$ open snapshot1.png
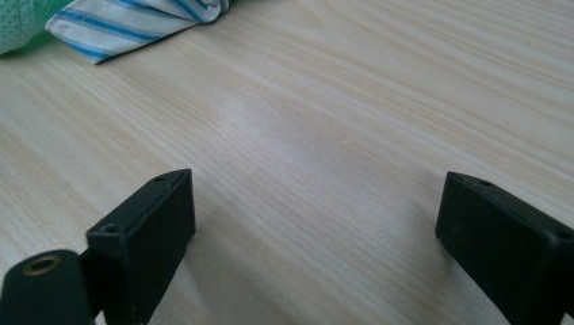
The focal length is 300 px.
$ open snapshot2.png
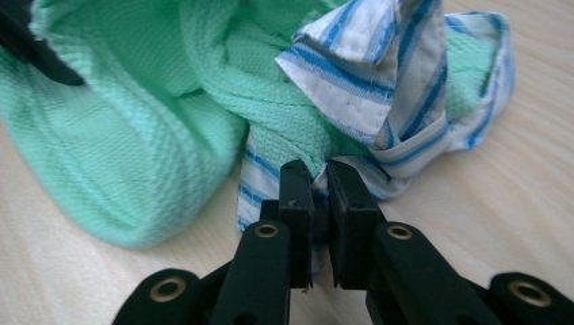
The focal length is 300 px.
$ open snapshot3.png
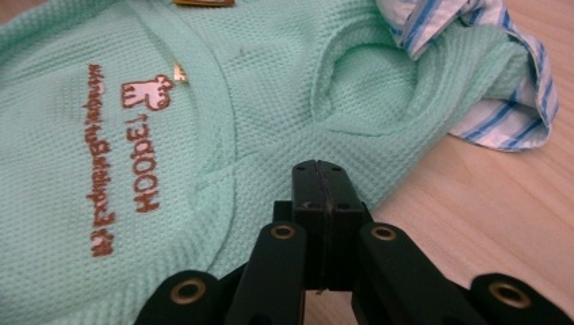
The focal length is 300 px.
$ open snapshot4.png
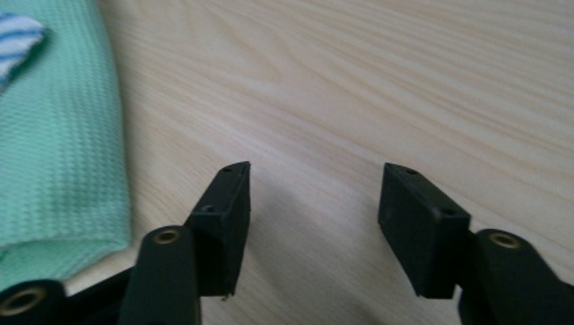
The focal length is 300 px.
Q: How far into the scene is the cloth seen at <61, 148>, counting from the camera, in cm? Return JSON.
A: {"value_cm": 11}
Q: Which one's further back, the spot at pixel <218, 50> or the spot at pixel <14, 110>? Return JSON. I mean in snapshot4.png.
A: {"value": "spot at pixel <218, 50>"}
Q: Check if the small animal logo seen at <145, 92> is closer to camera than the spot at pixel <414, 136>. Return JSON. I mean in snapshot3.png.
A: {"value": false}
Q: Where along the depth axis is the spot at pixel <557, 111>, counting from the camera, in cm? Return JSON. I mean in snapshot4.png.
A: {"value_cm": 13}
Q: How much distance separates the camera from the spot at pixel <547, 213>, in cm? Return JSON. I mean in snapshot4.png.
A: {"value_cm": 11}
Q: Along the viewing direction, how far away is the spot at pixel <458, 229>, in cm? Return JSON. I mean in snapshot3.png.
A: {"value_cm": 11}
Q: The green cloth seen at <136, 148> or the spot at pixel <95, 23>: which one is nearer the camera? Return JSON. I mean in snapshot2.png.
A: {"value": "spot at pixel <95, 23>"}
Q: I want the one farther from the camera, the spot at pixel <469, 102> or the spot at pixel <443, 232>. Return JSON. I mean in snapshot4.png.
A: {"value": "spot at pixel <469, 102>"}
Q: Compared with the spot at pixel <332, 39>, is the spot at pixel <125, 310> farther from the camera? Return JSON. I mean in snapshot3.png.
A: {"value": false}
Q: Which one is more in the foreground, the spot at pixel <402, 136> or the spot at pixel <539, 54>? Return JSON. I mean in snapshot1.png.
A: {"value": "spot at pixel <402, 136>"}
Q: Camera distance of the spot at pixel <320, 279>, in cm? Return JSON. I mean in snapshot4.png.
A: {"value_cm": 10}
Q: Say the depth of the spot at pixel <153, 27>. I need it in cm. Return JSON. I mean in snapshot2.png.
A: {"value_cm": 9}
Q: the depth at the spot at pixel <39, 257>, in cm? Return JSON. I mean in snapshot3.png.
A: {"value_cm": 9}
